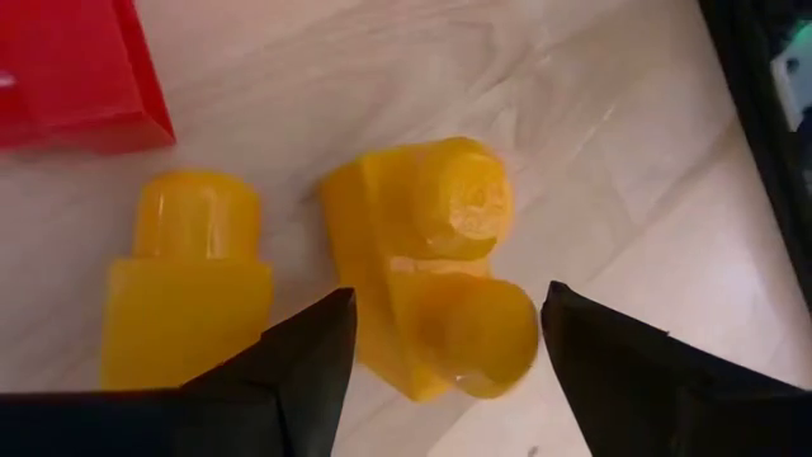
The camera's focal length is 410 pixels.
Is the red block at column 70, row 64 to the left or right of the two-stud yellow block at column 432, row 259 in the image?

left

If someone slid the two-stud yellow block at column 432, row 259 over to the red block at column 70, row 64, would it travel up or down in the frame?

up

